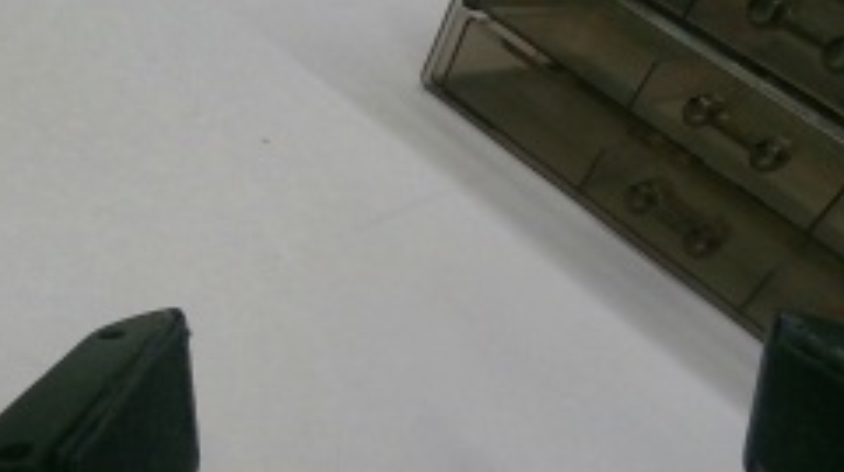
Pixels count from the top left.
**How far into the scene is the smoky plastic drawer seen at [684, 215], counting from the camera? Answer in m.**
0.257 m

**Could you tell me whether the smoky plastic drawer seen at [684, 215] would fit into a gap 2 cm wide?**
nope

